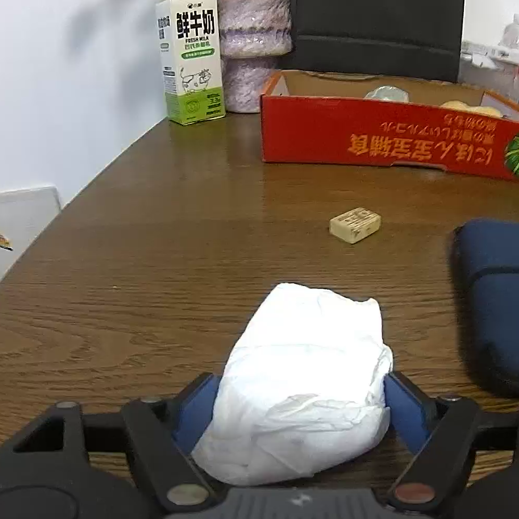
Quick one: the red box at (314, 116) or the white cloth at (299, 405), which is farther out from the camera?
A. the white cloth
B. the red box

B

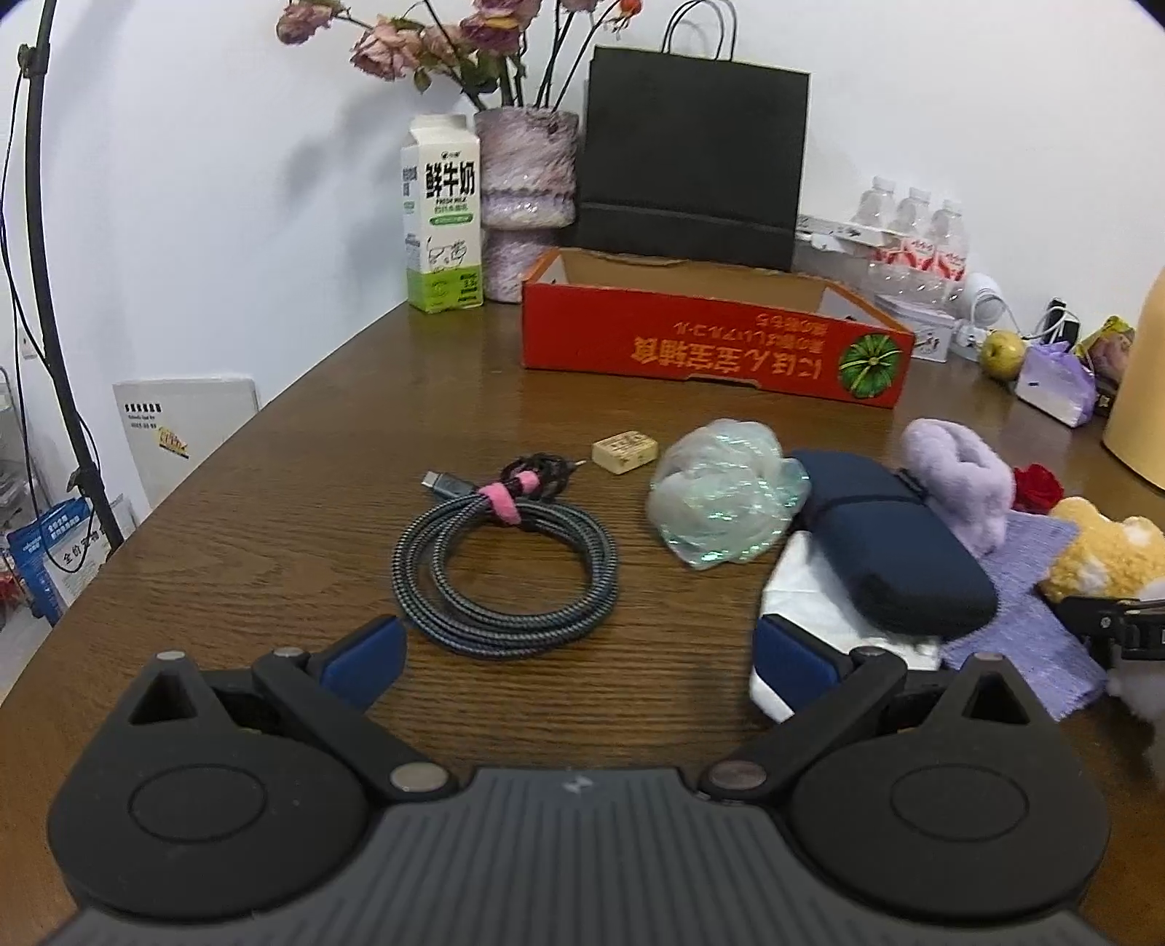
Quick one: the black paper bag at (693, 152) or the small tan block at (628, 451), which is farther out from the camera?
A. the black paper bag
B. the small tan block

A

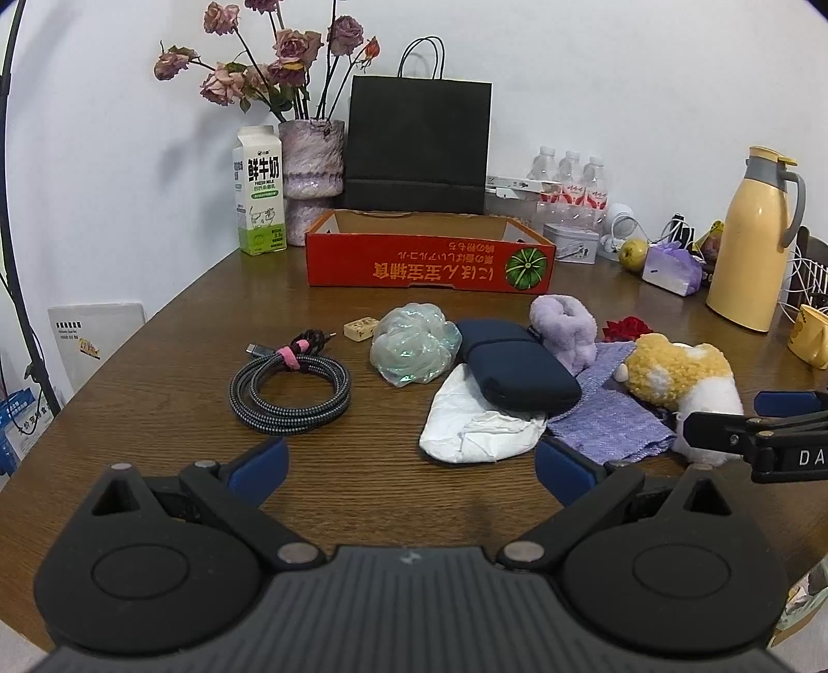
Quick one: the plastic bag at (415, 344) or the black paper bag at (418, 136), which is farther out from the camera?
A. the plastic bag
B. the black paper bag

B

